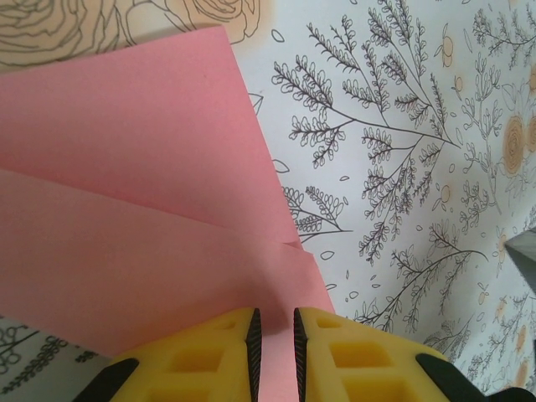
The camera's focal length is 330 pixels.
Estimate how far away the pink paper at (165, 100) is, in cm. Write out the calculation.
True size ≈ 4.1 cm
Edge pixels: (138, 204), (183, 34)
Size in the image = sqrt((183 - 138)^2 + (204 - 34)^2) = 176 px
Depth = focal length * true size / size in the image = 330 * 4.1 / 176 = 7.7 cm
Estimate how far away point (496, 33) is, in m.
0.18
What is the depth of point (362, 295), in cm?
12.8
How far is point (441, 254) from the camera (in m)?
0.17
